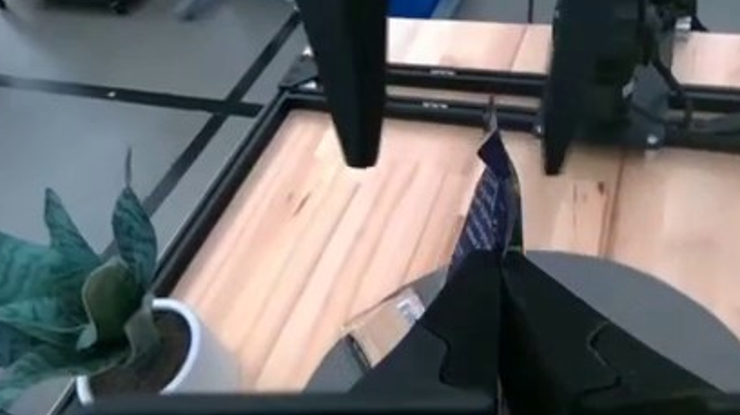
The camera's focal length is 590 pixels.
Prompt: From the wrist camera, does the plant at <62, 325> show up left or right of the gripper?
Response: left

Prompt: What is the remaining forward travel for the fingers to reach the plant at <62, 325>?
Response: 21.4 centimetres

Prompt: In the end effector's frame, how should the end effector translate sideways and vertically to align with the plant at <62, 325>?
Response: left 24.9 centimetres, down 15.5 centimetres

